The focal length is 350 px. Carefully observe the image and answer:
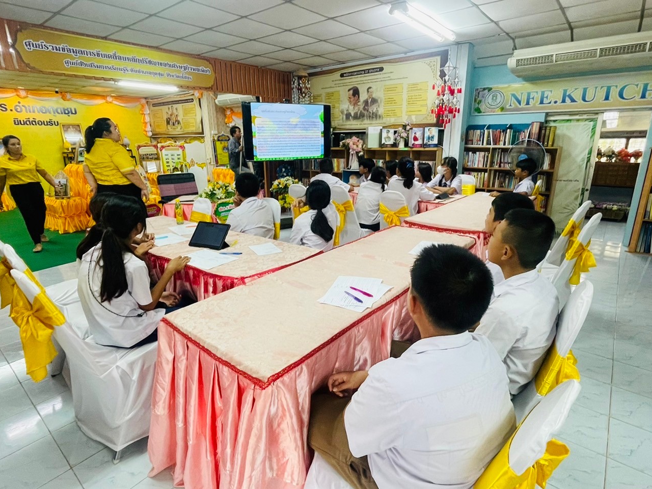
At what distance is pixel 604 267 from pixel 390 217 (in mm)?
2799

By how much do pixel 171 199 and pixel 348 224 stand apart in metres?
2.78

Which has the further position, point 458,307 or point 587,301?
point 587,301

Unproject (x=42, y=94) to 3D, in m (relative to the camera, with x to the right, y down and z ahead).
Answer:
(-6.89, -3.64, 8.42)

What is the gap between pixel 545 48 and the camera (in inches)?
182

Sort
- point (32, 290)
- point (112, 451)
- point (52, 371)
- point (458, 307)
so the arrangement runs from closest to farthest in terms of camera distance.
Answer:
point (458, 307) → point (32, 290) → point (112, 451) → point (52, 371)

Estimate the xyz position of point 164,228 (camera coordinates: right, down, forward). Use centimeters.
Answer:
(-129, -13, 278)

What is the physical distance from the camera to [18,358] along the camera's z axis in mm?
2414

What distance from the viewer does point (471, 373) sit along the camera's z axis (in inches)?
31.0

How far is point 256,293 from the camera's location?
1529 millimetres

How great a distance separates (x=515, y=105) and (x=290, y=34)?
3.50 m

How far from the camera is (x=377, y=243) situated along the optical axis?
89.4 inches

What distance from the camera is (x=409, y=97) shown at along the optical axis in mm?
5722

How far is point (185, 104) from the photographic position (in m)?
9.12

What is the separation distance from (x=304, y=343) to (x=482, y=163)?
543 cm

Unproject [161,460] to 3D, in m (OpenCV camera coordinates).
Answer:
(-0.68, 0.89, 1.44)

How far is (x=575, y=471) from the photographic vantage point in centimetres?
158

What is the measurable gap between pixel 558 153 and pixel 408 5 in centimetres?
319

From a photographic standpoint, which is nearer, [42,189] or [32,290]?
[32,290]

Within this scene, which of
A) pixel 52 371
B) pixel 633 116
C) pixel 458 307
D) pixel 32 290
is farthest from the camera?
pixel 633 116

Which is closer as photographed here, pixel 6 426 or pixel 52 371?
pixel 6 426

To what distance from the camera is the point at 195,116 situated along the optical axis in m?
8.99

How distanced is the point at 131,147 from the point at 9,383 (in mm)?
9259
